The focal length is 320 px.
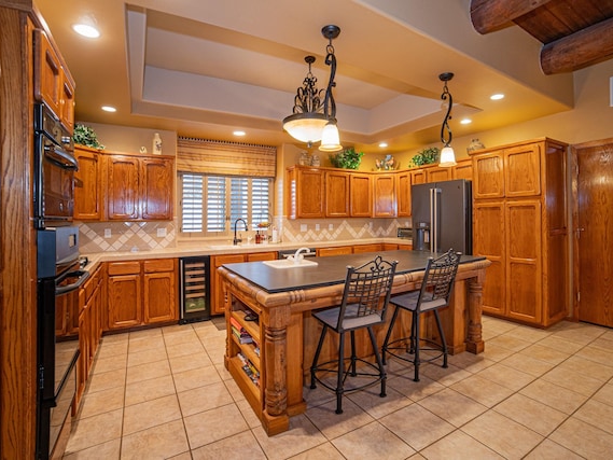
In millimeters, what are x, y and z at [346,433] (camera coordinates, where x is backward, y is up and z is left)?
(-1970, -1266, -249)

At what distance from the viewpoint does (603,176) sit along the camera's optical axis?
3.73 meters

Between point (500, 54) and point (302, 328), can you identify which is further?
point (500, 54)

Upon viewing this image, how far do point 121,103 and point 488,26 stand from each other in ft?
12.0

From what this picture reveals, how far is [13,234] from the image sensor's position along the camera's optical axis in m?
1.31

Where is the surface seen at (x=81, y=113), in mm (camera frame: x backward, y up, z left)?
(-3771, 1365, 2642)

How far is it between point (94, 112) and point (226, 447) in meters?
3.79

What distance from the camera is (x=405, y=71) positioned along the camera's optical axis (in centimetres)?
289

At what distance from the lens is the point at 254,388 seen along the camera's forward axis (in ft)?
7.54

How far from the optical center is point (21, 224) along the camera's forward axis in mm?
1318

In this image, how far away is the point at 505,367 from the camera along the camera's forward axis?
9.12ft

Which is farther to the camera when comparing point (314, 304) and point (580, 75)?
point (580, 75)

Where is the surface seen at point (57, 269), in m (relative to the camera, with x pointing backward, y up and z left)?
(-1.55, -0.19, 1.20)

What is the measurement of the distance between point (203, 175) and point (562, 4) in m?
4.56

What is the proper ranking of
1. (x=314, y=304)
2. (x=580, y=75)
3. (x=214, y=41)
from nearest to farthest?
(x=314, y=304) → (x=214, y=41) → (x=580, y=75)

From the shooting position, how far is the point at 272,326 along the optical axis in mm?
1940

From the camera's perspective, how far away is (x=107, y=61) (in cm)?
261

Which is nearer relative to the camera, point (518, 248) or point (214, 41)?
point (214, 41)

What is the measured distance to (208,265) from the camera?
13.6 feet

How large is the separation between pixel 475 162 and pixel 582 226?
151 centimetres

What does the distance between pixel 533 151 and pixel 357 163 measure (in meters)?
2.64

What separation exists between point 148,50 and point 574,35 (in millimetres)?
4407

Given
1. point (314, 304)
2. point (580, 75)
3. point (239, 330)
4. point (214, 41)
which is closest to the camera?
point (314, 304)
